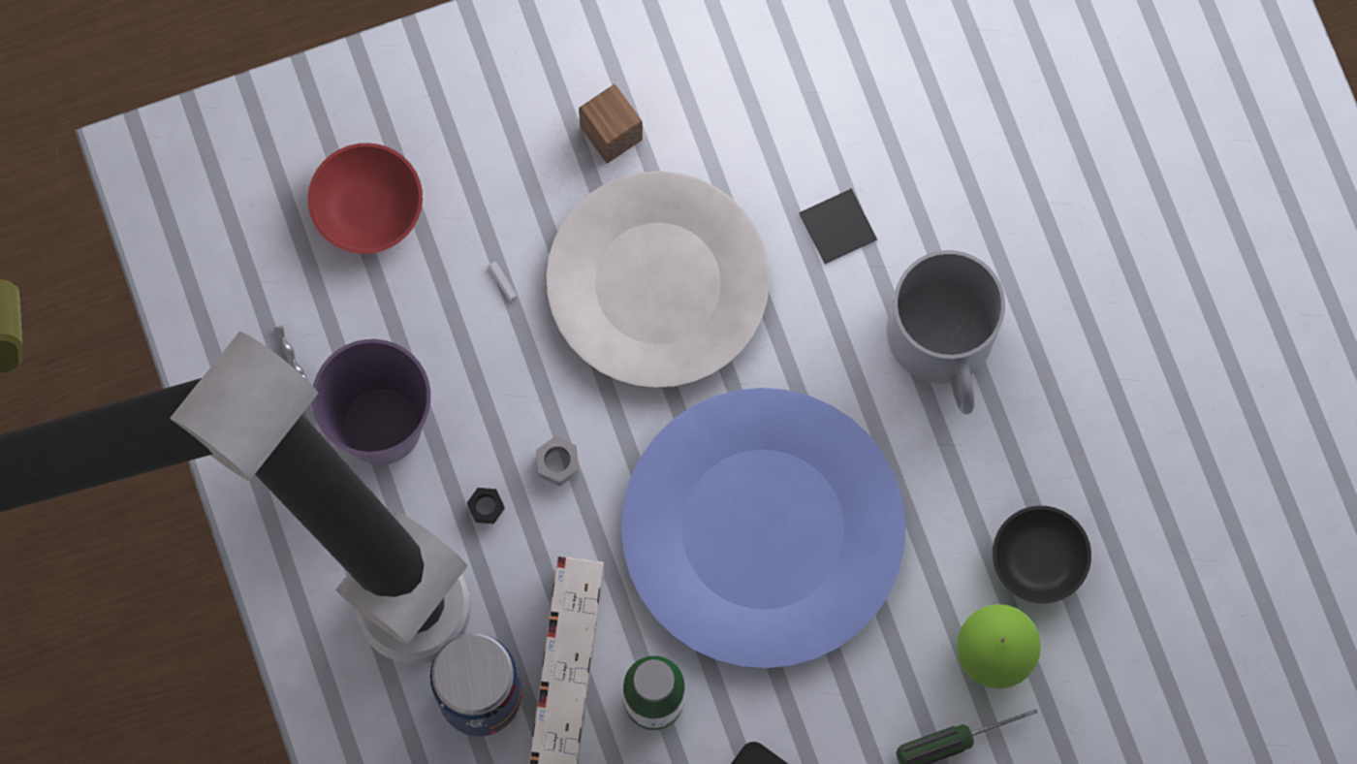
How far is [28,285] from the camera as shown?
3607mm

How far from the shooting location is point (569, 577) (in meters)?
2.734

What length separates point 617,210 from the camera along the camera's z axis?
2.836 metres

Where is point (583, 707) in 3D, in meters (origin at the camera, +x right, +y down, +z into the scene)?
(-0.073, 0.248, 2.712)

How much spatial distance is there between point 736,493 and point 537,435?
0.538 feet

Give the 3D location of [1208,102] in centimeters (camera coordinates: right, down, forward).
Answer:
(42.8, -22.6, 287.1)

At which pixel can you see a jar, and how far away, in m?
(476,684), 2.636 m

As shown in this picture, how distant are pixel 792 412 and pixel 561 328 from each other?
0.637 ft

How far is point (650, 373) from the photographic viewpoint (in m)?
2.802

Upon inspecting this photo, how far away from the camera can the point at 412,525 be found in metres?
2.614

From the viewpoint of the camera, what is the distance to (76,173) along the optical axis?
3.634m

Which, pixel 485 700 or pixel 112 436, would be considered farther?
pixel 485 700

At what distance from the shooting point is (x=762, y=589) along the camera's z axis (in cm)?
277.7

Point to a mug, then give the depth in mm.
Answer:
(946, 320), 2826 mm

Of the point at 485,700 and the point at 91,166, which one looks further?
the point at 91,166

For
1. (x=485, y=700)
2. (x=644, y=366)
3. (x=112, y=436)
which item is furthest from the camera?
(x=644, y=366)

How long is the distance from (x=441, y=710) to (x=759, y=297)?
415 mm

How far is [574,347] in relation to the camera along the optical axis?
280.3 cm

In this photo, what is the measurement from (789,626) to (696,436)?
6.58 inches
